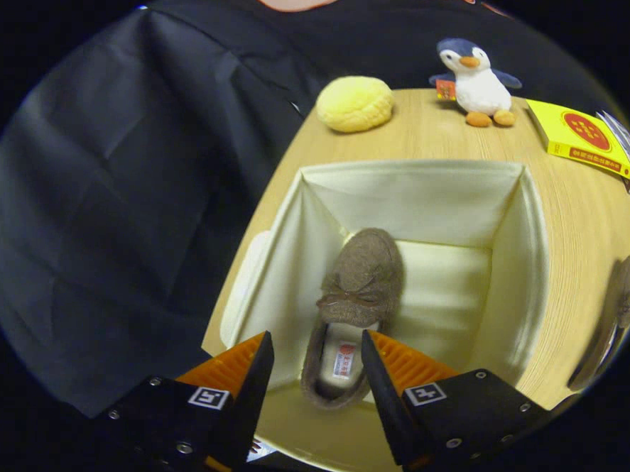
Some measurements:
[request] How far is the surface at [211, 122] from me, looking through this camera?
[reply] 61.1 cm, roughly.
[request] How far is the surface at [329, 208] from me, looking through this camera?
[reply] 25.4 cm, roughly.
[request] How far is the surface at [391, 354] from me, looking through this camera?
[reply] 10.5 cm, roughly.
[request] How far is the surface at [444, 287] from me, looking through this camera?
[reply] 24.8 cm, roughly.
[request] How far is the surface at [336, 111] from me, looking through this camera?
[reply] 37.9 cm, roughly.
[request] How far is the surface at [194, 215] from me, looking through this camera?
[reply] 67.9 cm, roughly.
